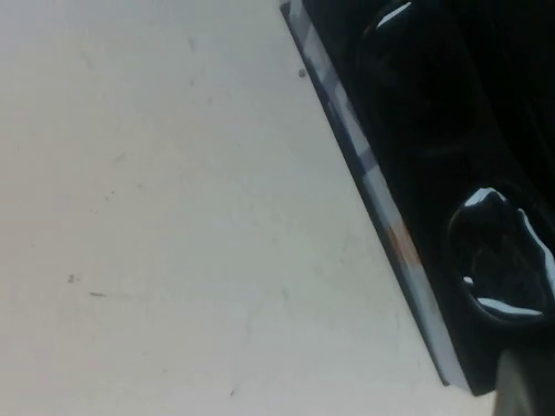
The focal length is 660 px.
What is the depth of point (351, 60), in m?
0.243
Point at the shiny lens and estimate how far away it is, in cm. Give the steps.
Location: (516, 259)
Endpoints: (467, 197), (553, 314)
Apparent span = sqrt((553 - 467)^2 + (314 - 197)^2) = 145 px
Physical span: about 5.2 cm
Distance = focal length * physical span / apparent span = 660 * 5.2 / 145 = 23.7 cm
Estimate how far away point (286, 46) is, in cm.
27.4
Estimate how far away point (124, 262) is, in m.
0.271
